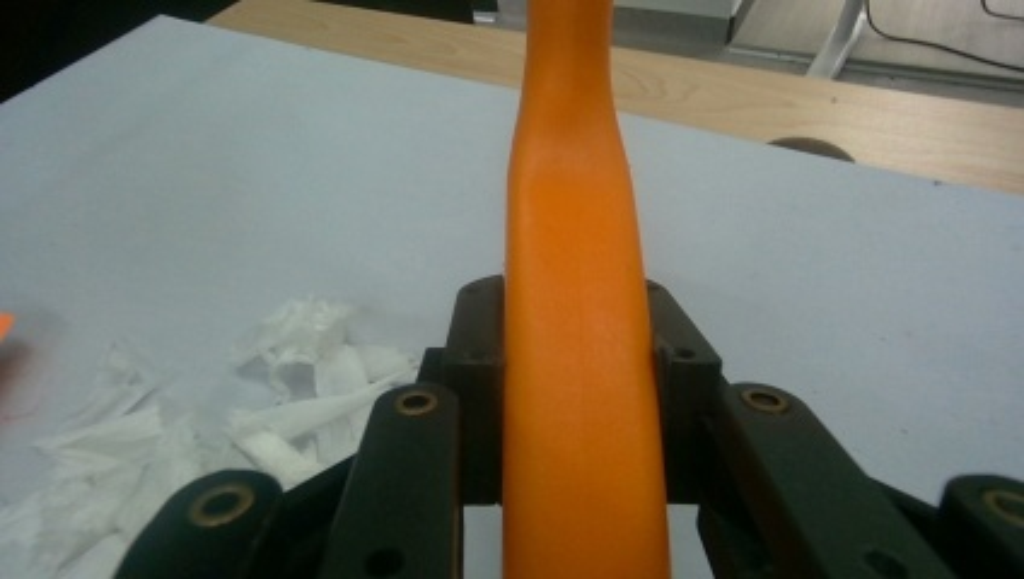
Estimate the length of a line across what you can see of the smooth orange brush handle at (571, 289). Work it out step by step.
True span ≈ 2.2 cm
Edge pixels: (508, 289), (643, 289)
Span in the image = 643 - 508 = 135 px
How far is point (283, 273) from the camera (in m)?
0.25
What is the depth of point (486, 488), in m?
0.08
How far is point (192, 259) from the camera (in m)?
0.26
